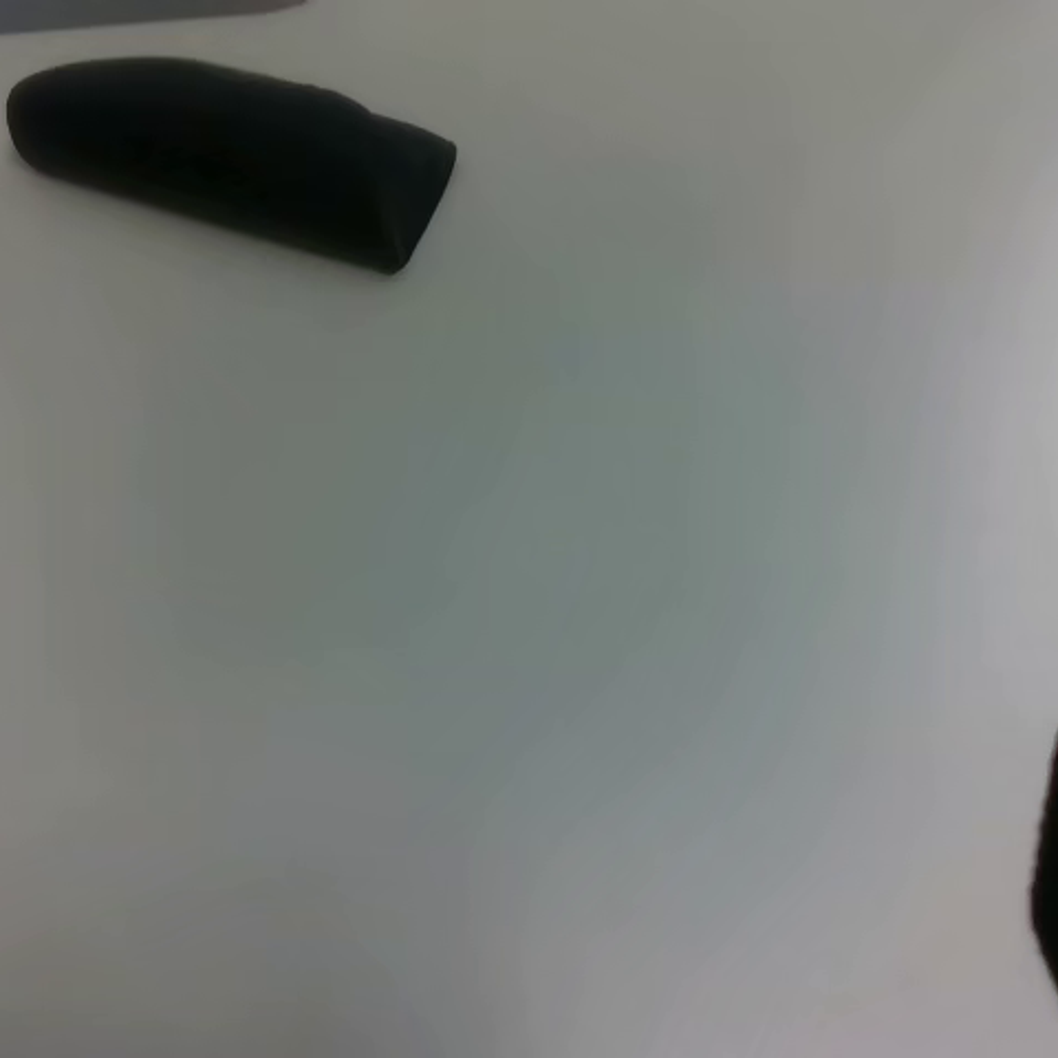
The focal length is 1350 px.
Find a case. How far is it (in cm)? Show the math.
Pixel: (232, 157)
Edge pixels: (19, 83), (438, 206)
Span in the image = sqrt((438 - 19)^2 + (206 - 83)^2) = 437 px
True span: about 18.4 cm
Depth = focal length * true span / span in the image = 1350 * 18.4 / 437 = 56.8 cm
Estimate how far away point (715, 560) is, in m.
0.446
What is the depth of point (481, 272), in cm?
52.8
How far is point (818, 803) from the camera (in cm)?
39.7
